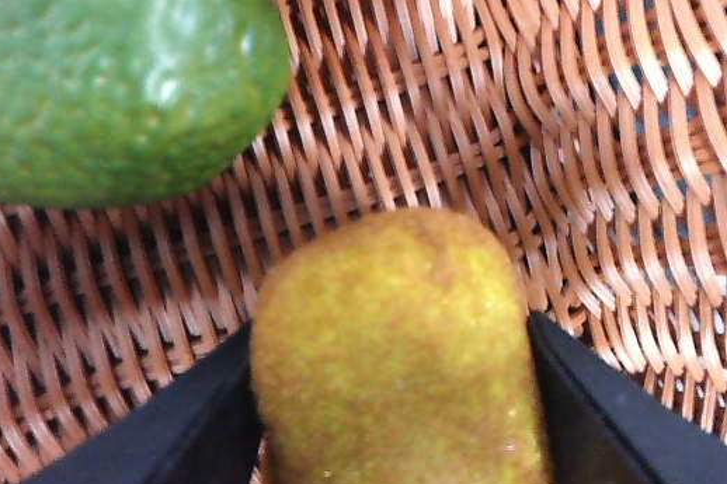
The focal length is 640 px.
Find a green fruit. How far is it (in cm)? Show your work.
Position in the image: (399, 406)
Endpoints: (255, 391), (529, 354)
Size in pixels = √((529 - 255)² + (391 - 354)²) = 276 px
Real size ≈ 4.2 cm
Distance from the camera = focal length · real size / size in pixels = 640 · 4.2 / 276 = 9.7 cm
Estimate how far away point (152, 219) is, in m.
0.14
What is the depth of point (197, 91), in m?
0.10
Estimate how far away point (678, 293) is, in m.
0.12
